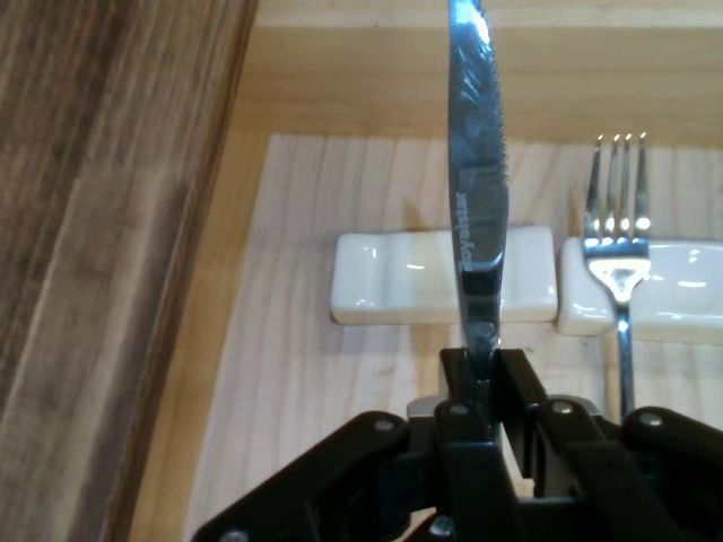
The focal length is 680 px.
dist the knife at (476, 180) to the spot at pixel (198, 414)?
roughly 22.8 cm
So which is further, the spot at pixel (173, 341) or the spot at pixel (426, 203)?
the spot at pixel (426, 203)
How far is the spot at pixel (198, 414) from me, looking through this camera?
roughly 33.9 cm
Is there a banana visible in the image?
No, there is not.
what depth is the knife at (476, 180) at
roughly 16.1 cm
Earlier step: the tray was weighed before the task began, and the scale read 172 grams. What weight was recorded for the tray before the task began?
172 grams
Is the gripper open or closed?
The gripper is closed around an object.
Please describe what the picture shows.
A black robotic gripper holds a metal table knife above a light wooden surface, where a fork is propped on one of two glossy white rests beside a darker wooden area.
